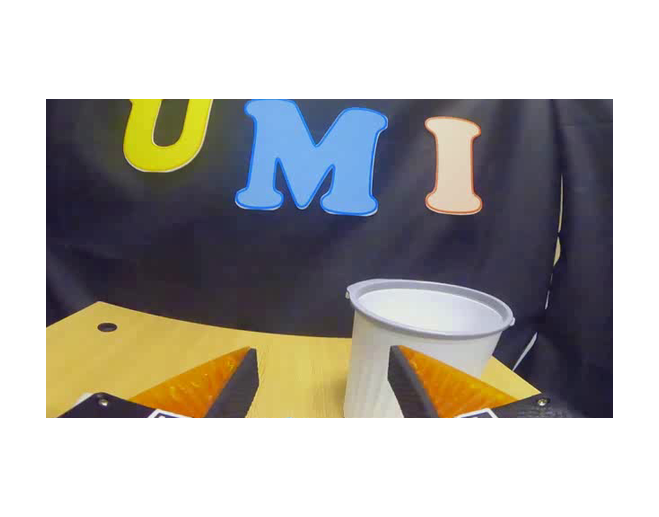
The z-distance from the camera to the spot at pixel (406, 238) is 68.0 centimetres.
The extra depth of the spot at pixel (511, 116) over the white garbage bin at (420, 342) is 34.1 centimetres.
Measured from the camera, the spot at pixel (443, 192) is 65.9 centimetres away.
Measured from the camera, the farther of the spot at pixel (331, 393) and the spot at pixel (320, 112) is the spot at pixel (320, 112).
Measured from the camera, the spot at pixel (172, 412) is 8.0 centimetres away.
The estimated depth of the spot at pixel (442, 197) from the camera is 66.1 centimetres.
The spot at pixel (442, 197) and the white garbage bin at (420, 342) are 50.4 centimetres apart.
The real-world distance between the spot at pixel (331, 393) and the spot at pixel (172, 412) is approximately 45.5 centimetres.
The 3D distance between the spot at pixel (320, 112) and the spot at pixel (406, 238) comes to 39.9 centimetres.
